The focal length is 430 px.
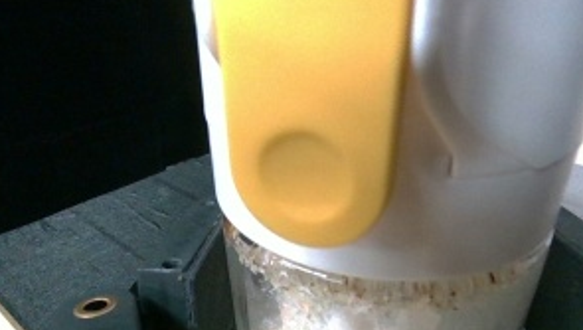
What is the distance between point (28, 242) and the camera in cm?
48.7

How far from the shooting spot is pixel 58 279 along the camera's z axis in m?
0.427

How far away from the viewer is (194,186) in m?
0.597

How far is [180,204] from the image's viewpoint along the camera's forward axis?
55.6cm

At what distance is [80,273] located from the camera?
43.4 centimetres

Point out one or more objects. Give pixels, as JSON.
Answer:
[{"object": "jar", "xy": [390, 287]}]

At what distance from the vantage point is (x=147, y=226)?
0.510 m
